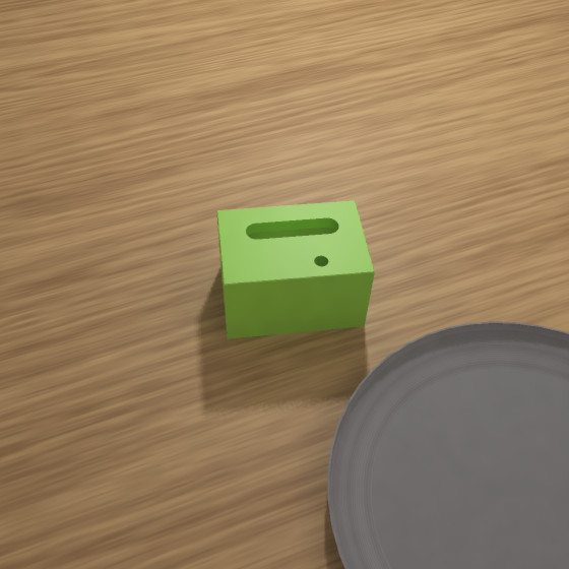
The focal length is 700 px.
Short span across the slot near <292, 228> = 14 millimetres
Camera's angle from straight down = 39°
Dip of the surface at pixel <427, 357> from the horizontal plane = 25°
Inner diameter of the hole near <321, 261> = 9 millimetres
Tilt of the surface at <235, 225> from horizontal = 0°
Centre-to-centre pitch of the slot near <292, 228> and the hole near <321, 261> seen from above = 32 millimetres
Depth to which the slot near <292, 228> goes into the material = 9 millimetres
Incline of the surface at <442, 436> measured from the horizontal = 0°
